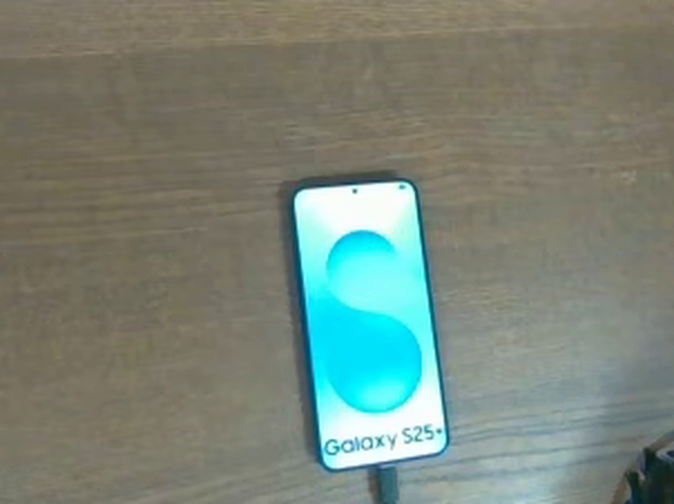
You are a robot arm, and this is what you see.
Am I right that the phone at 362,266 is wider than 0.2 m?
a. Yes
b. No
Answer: b.
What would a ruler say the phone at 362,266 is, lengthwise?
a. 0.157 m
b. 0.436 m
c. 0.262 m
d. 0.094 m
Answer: a.
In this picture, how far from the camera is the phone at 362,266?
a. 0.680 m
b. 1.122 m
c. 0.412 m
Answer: c.
